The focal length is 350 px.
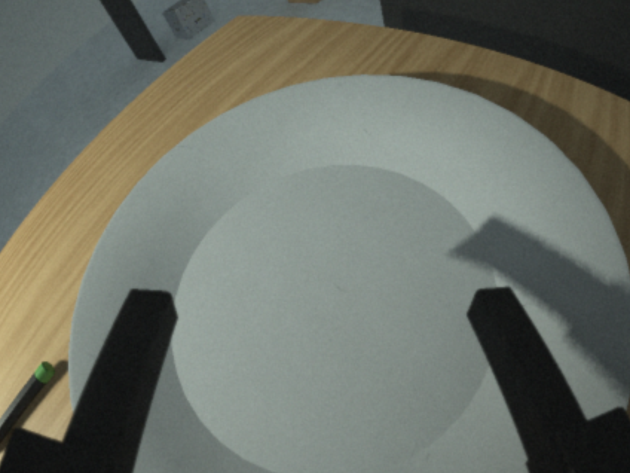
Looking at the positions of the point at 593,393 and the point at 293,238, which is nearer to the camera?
the point at 593,393

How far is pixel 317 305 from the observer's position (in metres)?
0.136

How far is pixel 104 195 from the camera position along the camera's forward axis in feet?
0.706

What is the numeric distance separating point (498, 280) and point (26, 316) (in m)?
0.275

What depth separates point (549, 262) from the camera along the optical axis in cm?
11.3

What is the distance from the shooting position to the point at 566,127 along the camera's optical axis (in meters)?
0.153

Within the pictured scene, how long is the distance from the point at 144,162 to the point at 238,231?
0.362 ft

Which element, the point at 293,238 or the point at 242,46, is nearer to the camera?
the point at 293,238

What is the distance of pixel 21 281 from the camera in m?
0.197

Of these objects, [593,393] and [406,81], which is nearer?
[593,393]

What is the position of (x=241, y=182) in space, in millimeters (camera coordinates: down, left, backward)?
(-28, 38, -176)

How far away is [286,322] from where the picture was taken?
13.6 centimetres

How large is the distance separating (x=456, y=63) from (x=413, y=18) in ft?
1.371

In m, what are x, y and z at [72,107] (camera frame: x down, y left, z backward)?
(-0.932, 1.776, -2.021)

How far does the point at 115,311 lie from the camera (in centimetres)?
14.5

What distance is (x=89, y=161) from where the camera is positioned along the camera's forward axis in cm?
24.6

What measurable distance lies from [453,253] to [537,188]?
0.046 metres
